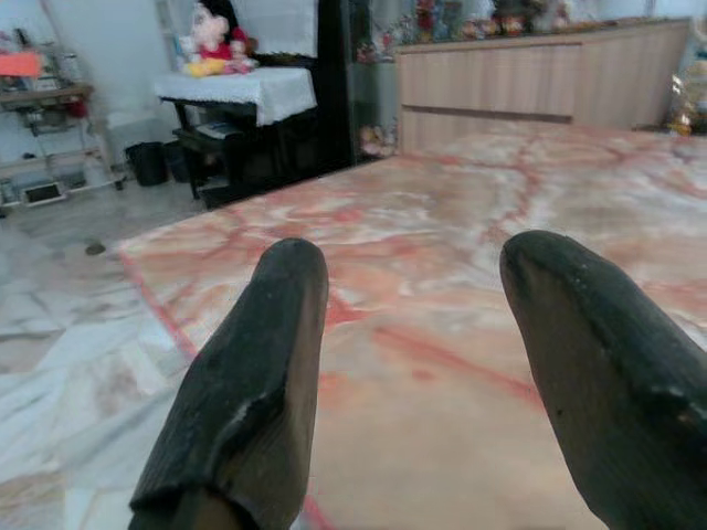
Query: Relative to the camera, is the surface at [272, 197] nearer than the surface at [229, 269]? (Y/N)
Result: N
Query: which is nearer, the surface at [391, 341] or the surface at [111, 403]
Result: the surface at [391, 341]
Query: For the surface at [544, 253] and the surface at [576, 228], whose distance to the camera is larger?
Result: the surface at [576, 228]
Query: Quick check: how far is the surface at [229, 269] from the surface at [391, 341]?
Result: 7.7 inches
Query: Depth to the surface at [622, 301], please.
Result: 2.7 inches
